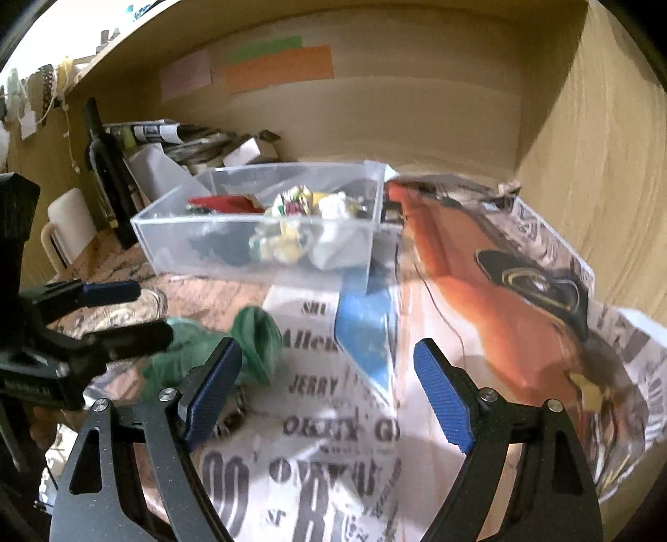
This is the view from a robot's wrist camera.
In terms of distance from the camera, by what margin does the point at [420, 227] exceed the point at [292, 325]? In cm, please. Roughly is fine. -> approximately 11 centimetres
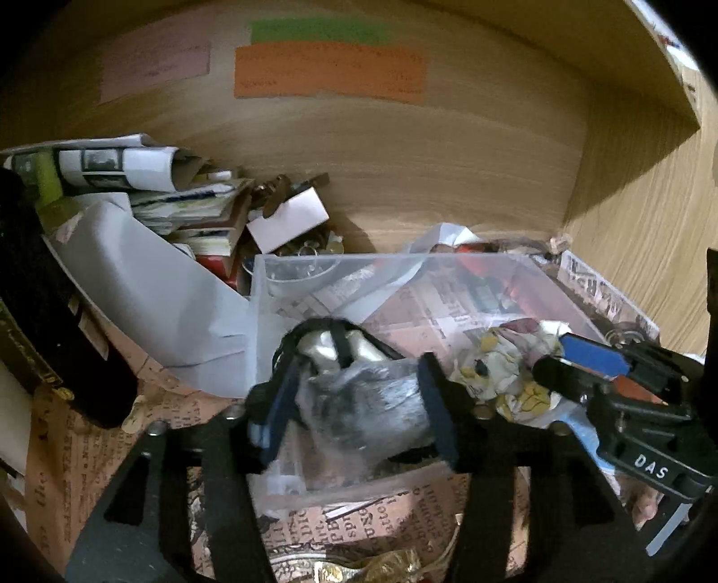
In terms of distance from the camera, by what margin does the point at [341, 276] exceed the point at [495, 405]? In cm, please. Roughly is fine. -> approximately 6 centimetres
